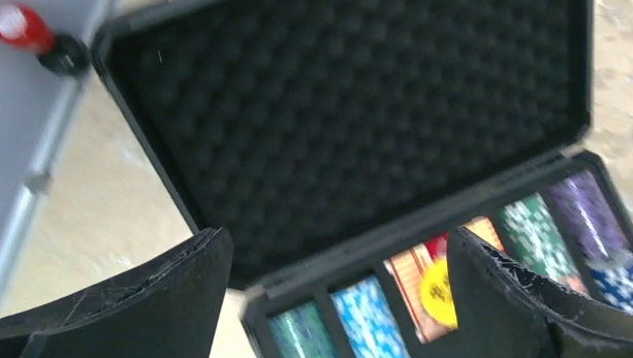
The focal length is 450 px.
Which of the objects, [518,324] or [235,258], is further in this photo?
[235,258]

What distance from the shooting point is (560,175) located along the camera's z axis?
1.192ft

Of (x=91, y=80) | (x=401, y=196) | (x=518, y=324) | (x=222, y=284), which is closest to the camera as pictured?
(x=518, y=324)

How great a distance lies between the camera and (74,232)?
414 millimetres

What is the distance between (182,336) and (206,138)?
0.212m

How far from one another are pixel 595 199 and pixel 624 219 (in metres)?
0.042

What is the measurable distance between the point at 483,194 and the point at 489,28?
135mm

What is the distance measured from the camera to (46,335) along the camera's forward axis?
6.6cm

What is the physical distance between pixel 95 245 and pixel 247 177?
175 mm

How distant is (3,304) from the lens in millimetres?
407

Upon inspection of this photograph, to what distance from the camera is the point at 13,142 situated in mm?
433

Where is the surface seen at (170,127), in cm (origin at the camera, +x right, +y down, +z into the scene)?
(-9.3, -3.4, 29.7)

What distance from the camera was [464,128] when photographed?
353mm

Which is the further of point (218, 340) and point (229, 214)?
point (218, 340)

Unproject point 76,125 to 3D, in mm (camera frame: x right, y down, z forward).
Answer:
(-219, -50, 428)

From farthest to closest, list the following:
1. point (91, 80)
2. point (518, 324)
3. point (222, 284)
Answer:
point (91, 80) > point (222, 284) > point (518, 324)

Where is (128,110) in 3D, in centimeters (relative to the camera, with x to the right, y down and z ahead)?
(-10.9, -4.0, 26.9)

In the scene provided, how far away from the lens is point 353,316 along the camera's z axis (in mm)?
343

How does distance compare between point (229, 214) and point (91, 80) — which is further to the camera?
point (91, 80)

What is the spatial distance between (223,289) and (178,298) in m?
0.035

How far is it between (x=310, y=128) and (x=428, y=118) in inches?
3.71

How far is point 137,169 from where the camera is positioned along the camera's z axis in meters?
0.420

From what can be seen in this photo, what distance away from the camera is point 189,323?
11.5 cm
